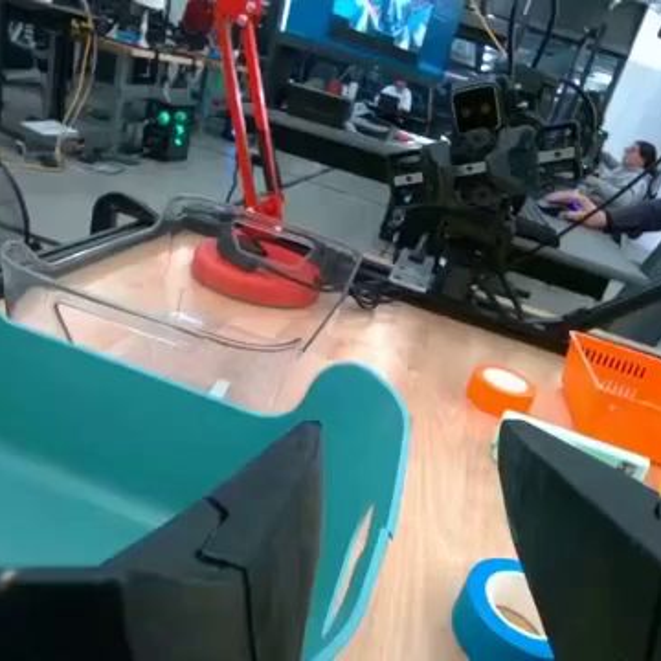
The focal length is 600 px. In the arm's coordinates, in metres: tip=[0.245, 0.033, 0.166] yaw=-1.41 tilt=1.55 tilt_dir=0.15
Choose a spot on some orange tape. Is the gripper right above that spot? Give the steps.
Orange tape: at (502, 392)
Going straight down, the gripper lands at: (335, 644)
Offset right in the image ≈ 0.166 m
Offset up in the image ≈ 0.380 m
Image right, in the arm's axes = (cos(yaw), sin(yaw)) = (cos(-1.41), sin(-1.41)) = (0.160, -0.987)
Image up, in the arm's axes = (-sin(yaw), cos(yaw)) = (0.987, 0.160)
Move = offset right × image right + offset up × image up = 0.166 × (0.160, -0.987) + 0.380 × (0.987, 0.160) = (0.402, -0.103) m
Target = tip + move = (0.245, 0.033) + (0.402, -0.103) = (0.647, -0.070) m
Length of the move = √(0.402² + (-0.103)²) = 0.415 m
Lined up (within 0.02 m)? 0.415 ≥ 0.02, so no
